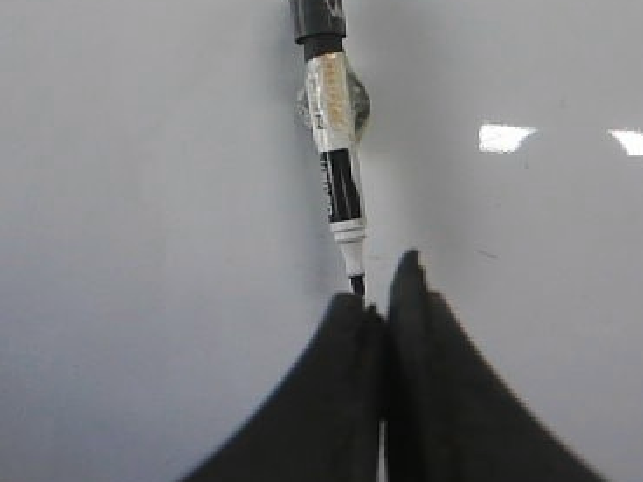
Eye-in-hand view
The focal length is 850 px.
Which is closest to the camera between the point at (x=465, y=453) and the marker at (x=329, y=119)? The point at (x=465, y=453).
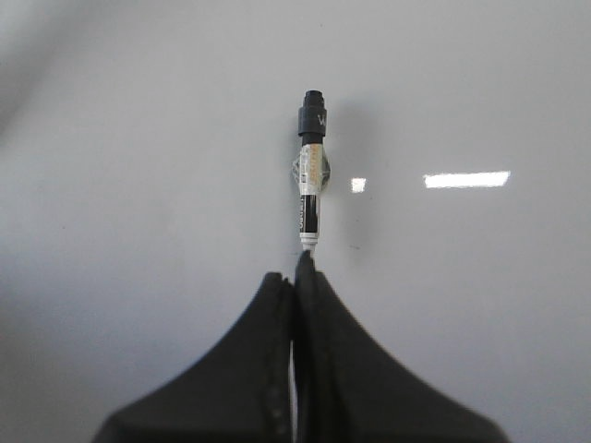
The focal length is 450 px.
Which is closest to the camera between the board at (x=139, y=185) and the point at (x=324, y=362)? The point at (x=324, y=362).
